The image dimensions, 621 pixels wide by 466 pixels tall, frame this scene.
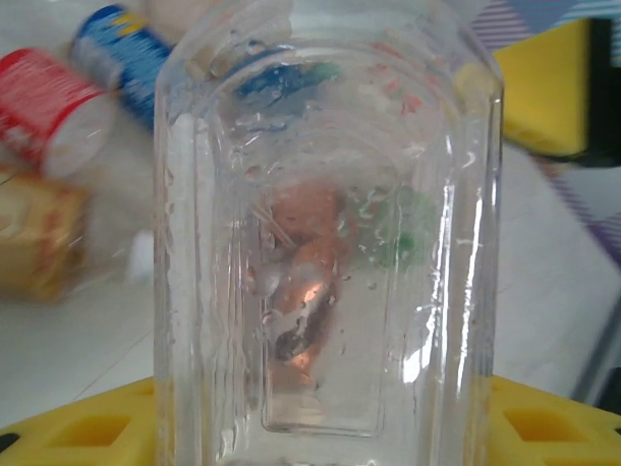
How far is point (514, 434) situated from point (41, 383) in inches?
9.34

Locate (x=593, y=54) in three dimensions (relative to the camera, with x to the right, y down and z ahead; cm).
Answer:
(12.1, -7.7, 17.1)

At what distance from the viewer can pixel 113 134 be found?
294mm

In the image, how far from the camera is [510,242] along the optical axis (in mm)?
444

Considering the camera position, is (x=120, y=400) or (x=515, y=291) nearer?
(x=120, y=400)

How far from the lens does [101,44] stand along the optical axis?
0.26m

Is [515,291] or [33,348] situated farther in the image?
[515,291]

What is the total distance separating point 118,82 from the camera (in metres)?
0.27

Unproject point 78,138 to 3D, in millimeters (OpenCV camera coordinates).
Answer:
(-137, -56, 235)

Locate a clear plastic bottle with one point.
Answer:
(325, 246)

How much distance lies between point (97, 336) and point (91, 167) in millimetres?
118

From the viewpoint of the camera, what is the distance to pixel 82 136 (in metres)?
0.24

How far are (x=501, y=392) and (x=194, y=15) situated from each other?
0.36 m

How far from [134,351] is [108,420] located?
0.612ft

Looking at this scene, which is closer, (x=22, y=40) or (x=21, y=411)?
(x=21, y=411)

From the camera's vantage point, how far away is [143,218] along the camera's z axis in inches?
10.85

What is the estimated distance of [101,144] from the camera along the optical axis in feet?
0.89

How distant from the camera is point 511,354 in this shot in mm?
368
